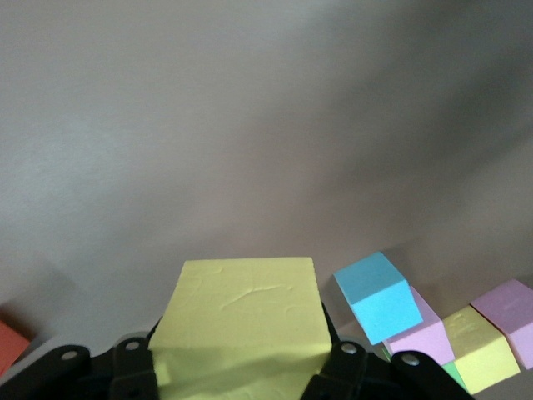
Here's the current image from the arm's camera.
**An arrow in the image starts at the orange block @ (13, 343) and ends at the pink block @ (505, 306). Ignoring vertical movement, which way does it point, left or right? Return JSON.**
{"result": "right"}

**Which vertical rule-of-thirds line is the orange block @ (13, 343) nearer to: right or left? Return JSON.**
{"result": "left"}

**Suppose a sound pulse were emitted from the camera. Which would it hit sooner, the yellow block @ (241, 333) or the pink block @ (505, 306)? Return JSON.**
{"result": "the yellow block"}

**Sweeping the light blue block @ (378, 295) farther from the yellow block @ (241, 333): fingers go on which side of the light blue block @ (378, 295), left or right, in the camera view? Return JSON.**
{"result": "left"}

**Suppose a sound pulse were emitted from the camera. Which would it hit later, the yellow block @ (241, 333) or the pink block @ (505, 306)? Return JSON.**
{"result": "the pink block"}

